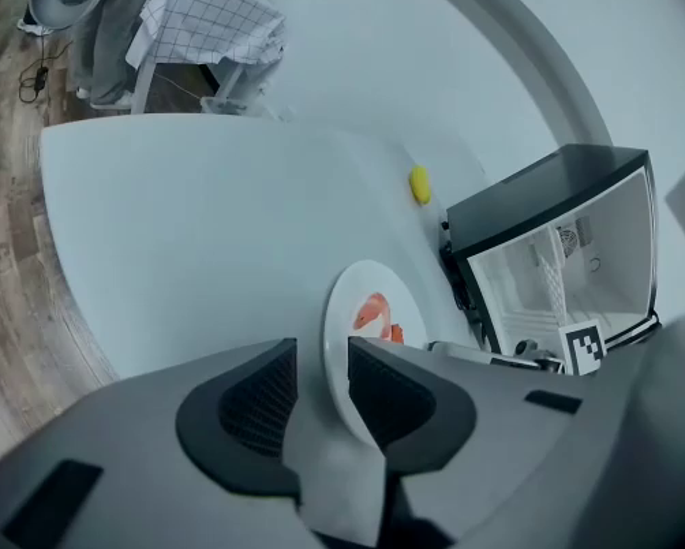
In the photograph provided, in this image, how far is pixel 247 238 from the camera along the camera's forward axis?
0.12 metres

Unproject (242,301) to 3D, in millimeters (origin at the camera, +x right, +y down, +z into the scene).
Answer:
(-56, 16, 109)

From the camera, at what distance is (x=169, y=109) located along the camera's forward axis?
0.69m

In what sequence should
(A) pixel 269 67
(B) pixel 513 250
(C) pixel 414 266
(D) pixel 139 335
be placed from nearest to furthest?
1. (D) pixel 139 335
2. (C) pixel 414 266
3. (B) pixel 513 250
4. (A) pixel 269 67

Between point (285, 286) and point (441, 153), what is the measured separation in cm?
90.6

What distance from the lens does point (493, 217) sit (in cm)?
38.1

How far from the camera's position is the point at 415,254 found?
1.122 ft

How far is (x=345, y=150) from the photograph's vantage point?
280mm

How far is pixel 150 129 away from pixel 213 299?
0.383 ft

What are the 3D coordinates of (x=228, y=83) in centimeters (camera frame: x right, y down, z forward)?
(-61.9, -103.3, 74.0)

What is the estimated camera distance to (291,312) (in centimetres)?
13.2

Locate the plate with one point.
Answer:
(360, 303)

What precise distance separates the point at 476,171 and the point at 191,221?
3.191ft

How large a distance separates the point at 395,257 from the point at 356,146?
21.5 cm

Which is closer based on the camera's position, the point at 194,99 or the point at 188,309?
the point at 188,309

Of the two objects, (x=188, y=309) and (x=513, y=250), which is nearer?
(x=188, y=309)

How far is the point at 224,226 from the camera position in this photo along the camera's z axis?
0.363ft

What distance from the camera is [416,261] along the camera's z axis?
1.099 ft
